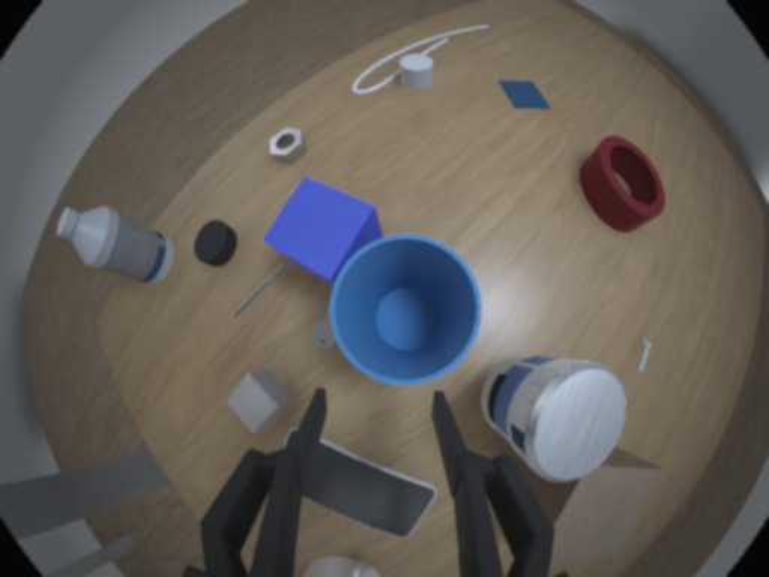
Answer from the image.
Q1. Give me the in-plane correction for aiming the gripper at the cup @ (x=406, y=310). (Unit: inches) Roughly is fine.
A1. Right by 1 inch; up by 1 inch.

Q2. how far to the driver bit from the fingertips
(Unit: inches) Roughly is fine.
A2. ~7 inches.

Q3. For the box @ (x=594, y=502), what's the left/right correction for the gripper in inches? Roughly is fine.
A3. Right by 6 inches.

